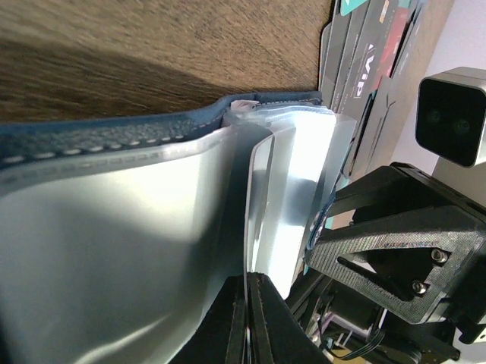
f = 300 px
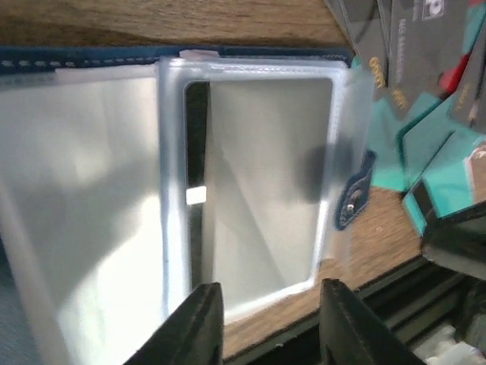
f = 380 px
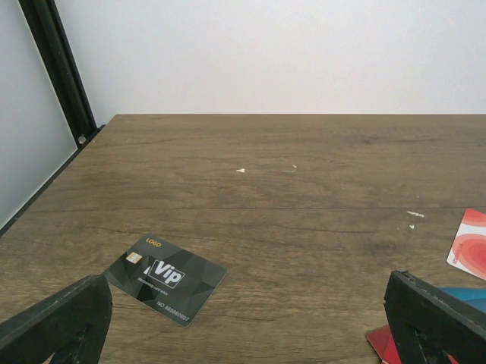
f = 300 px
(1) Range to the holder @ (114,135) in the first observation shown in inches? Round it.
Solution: 2 in
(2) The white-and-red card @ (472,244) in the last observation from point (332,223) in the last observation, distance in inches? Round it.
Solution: 5 in
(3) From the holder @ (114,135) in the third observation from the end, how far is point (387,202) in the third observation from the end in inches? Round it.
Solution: 7 in
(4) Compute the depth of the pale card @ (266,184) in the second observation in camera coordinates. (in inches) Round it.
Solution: 5 in
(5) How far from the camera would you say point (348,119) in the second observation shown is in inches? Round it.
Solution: 5 in
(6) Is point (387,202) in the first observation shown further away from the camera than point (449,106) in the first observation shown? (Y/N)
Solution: Y
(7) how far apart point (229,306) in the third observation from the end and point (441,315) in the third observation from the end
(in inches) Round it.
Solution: 6 in
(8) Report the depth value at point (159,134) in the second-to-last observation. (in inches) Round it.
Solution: 4 in
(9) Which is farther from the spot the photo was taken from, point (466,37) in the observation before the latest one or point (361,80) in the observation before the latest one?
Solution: Point (466,37) in the observation before the latest one
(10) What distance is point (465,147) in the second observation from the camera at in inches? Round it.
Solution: 9 in
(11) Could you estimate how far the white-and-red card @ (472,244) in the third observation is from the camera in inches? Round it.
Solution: 10 in
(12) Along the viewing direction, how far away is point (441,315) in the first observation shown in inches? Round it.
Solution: 6 in
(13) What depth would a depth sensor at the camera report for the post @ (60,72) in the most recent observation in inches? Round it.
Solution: 17 in
